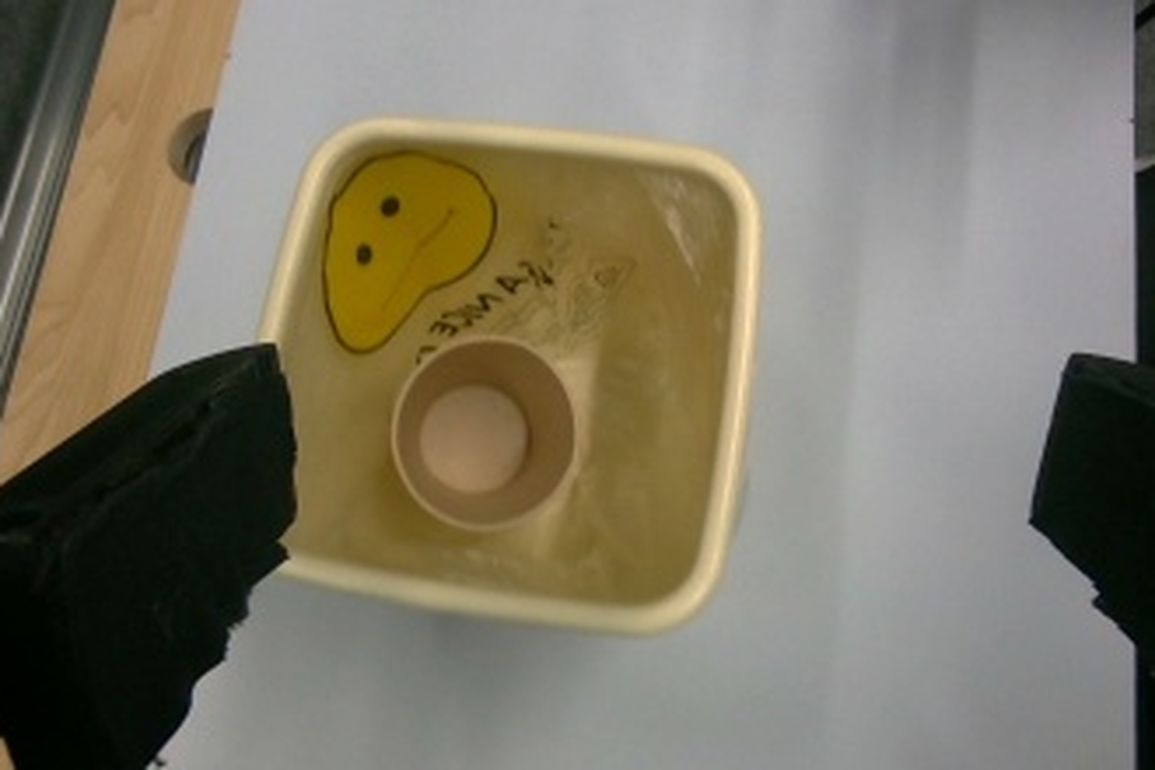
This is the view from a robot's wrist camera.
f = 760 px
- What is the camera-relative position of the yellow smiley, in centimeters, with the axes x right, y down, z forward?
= (-7.2, -4.1, 30.2)
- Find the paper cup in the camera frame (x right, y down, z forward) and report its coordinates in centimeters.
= (-4.9, 4.4, 36.4)
